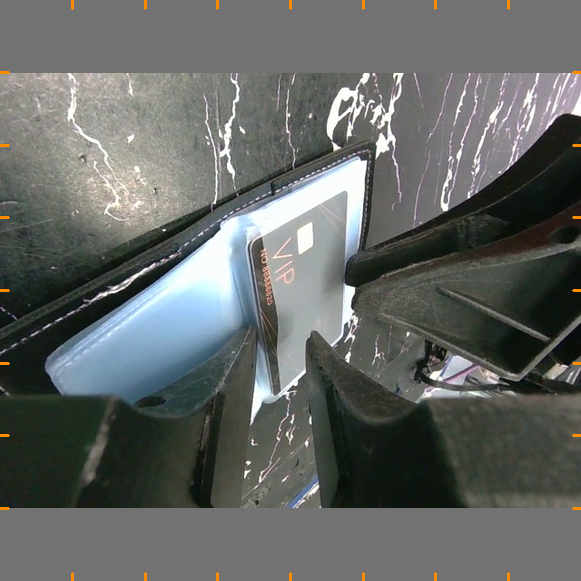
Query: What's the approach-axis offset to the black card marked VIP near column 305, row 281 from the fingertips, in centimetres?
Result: 2.0 cm
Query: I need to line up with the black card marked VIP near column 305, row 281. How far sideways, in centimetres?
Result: 1.1 cm to the right
